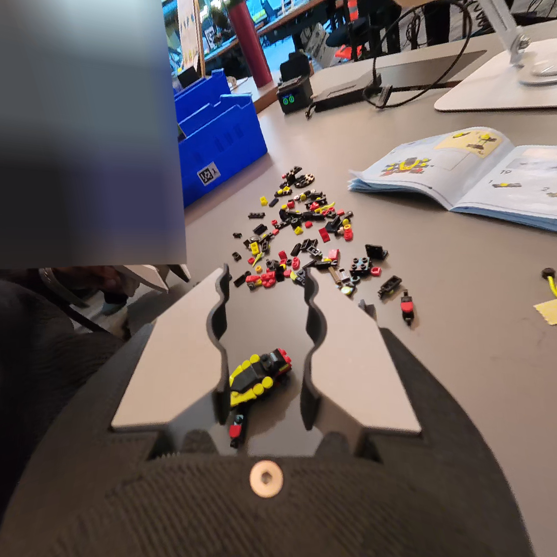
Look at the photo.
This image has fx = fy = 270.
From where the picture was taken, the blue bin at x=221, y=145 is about 52.4 cm away.
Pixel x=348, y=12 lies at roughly 184.1 cm from the camera.
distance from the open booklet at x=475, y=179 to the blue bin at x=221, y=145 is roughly 42.0 cm
